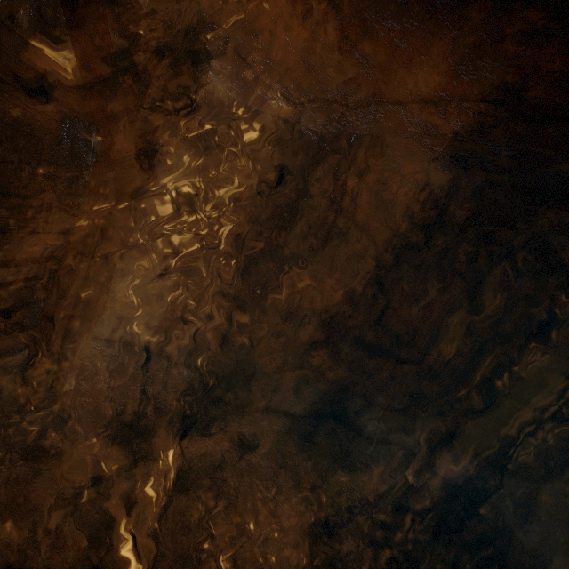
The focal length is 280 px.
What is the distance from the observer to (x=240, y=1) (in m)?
2.31

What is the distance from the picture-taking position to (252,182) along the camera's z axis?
4.75 meters

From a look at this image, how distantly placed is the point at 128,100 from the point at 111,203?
1.06 metres

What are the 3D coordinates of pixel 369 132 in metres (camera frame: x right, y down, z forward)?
(1.11, -1.98, 3.71)

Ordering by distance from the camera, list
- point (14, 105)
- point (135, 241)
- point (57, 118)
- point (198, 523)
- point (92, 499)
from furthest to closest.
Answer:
point (135, 241), point (198, 523), point (92, 499), point (57, 118), point (14, 105)

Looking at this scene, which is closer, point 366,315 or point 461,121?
point 461,121

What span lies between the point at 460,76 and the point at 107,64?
7.92ft

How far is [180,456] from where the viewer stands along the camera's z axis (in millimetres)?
3340

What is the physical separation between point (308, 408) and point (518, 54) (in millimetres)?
5371

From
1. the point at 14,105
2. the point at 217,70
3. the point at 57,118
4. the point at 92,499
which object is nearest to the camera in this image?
the point at 14,105

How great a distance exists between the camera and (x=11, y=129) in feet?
7.23

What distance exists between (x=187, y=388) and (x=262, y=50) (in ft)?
15.0

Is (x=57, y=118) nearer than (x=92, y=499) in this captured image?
Yes

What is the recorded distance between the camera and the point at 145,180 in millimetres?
3152

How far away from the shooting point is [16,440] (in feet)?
9.13

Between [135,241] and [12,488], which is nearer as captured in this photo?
[12,488]

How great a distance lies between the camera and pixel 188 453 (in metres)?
3.40

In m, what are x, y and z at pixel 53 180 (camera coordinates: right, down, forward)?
(-2.13, -0.96, 2.63)

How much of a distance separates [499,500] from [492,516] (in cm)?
49

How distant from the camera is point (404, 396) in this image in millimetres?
5434

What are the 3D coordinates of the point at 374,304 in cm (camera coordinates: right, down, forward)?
(155, 34, 490)

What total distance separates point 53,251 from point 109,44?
1849mm

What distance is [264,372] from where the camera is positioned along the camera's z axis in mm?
4918
